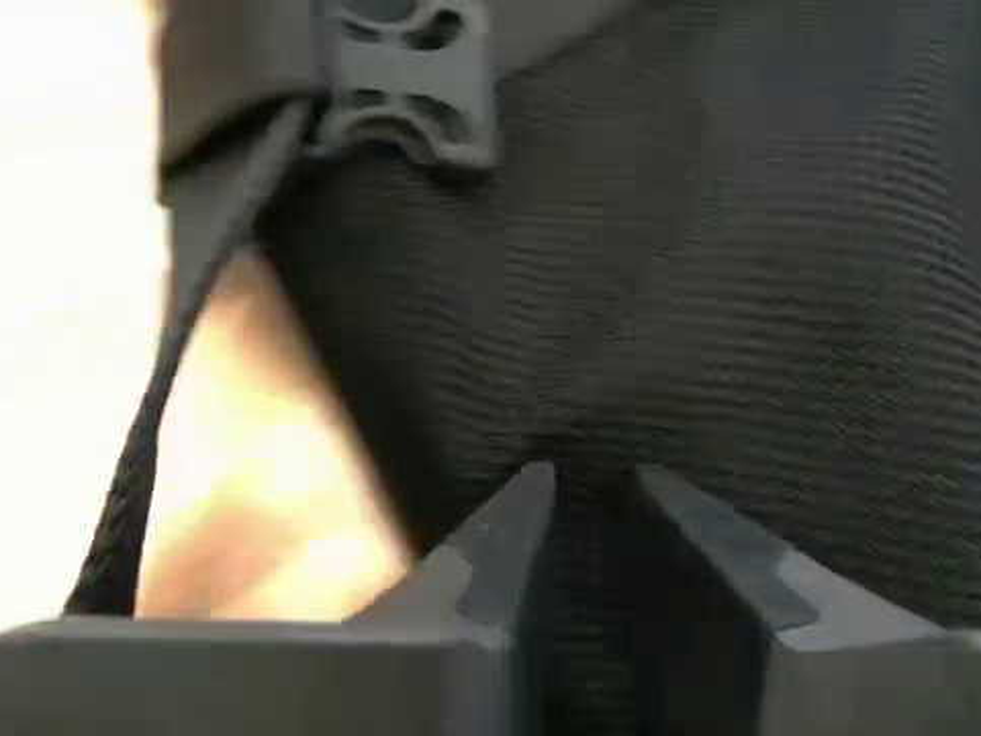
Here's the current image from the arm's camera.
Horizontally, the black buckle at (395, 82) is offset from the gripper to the left.
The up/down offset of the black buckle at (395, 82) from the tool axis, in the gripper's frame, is 64 millimeters up.
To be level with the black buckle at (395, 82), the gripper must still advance 36 millimeters.
